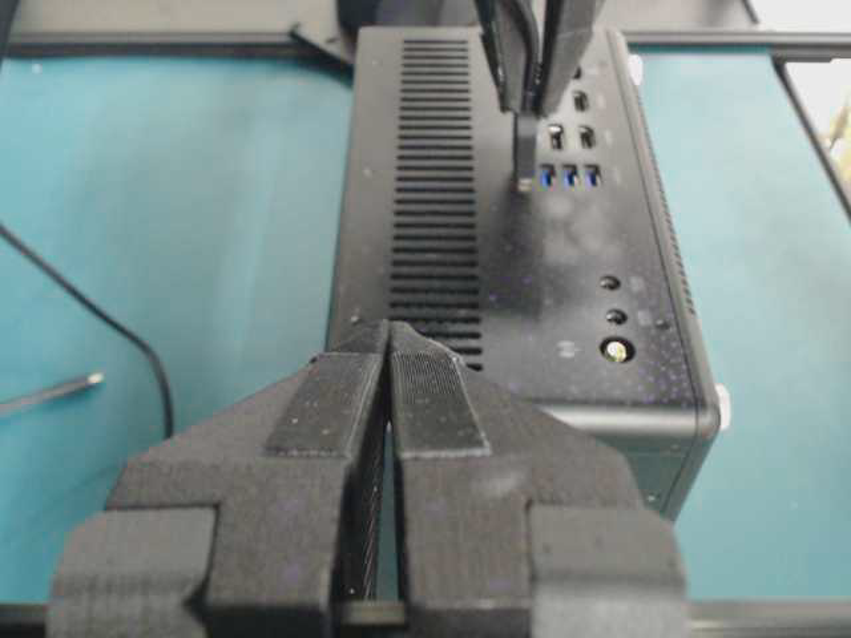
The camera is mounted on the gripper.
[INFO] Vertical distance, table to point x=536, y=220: 19.2 cm
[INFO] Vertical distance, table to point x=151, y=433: 0.0 cm
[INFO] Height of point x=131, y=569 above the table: 33.1 cm
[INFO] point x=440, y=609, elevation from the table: 33.1 cm
